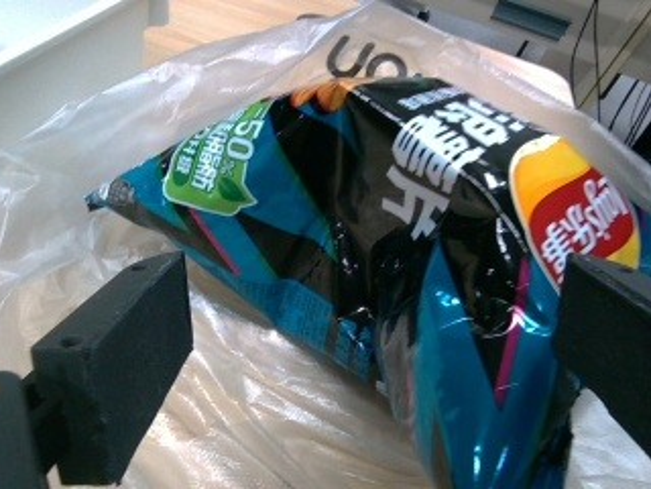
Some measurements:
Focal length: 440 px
Along the camera's viewing axis, the crisp packet at (x=391, y=245) is 5.7 inches out.
In the real scene, the crisp packet at (x=391, y=245) and the surface at (x=259, y=111) are separated by 2.7 inches, point to point.
The surface at (x=334, y=274) lies at roughly 6.7 inches from the camera.
Out of the surface at (x=116, y=435) and the surface at (x=259, y=111), closest to the camera is the surface at (x=116, y=435).
From where the picture was taken, the surface at (x=649, y=422) is about 2.7 inches away.
The surface at (x=173, y=155) lies at roughly 6.6 inches from the camera.
A string stretched from the surface at (x=649, y=422) to the surface at (x=334, y=274) would measure 4.4 inches.
The surface at (x=605, y=241) lies at roughly 4.9 inches from the camera.
